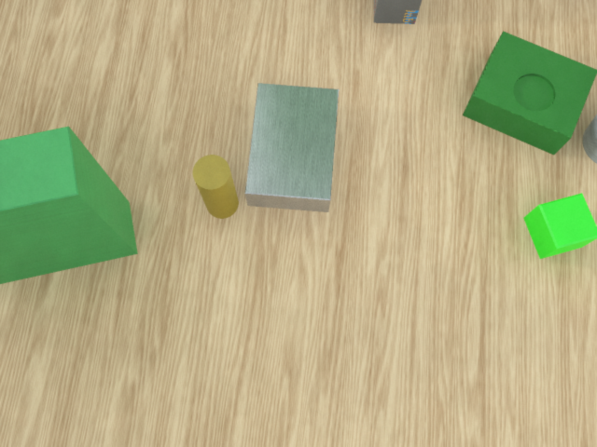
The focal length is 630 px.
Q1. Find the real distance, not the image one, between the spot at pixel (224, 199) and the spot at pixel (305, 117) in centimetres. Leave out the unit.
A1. 10.2

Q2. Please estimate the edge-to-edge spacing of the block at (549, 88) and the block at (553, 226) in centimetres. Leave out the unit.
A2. 4.9

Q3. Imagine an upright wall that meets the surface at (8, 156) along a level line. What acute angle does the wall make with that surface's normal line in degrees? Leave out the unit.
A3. 0

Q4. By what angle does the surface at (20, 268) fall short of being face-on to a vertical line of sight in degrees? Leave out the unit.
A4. 90

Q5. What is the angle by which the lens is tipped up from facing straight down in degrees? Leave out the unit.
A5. 17

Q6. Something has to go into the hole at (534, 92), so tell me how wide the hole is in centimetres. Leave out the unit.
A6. 3.6

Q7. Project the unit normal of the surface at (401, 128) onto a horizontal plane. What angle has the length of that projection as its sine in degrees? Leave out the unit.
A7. 0

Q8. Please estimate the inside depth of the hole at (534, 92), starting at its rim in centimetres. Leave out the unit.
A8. 0.4

